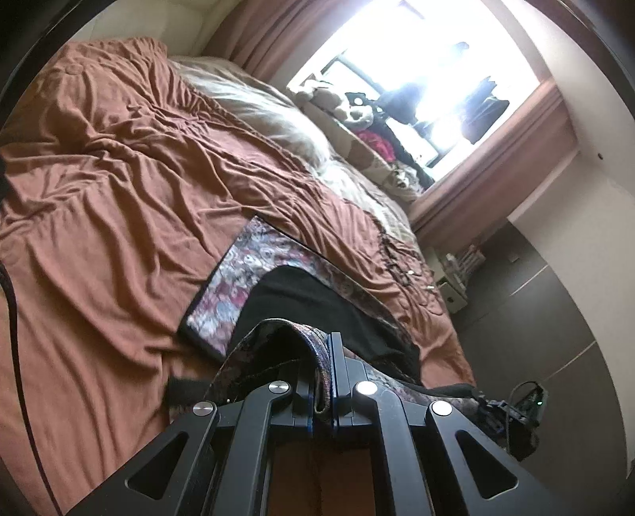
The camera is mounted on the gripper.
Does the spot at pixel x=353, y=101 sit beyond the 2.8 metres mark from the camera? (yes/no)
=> no
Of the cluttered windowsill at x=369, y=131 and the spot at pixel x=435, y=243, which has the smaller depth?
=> cluttered windowsill at x=369, y=131
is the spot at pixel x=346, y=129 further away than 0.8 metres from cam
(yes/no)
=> yes
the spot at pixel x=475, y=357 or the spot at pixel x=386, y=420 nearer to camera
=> spot at pixel x=386, y=420
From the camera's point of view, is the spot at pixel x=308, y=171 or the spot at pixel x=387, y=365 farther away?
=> spot at pixel x=308, y=171
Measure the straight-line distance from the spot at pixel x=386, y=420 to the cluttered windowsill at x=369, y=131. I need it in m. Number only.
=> 1.74
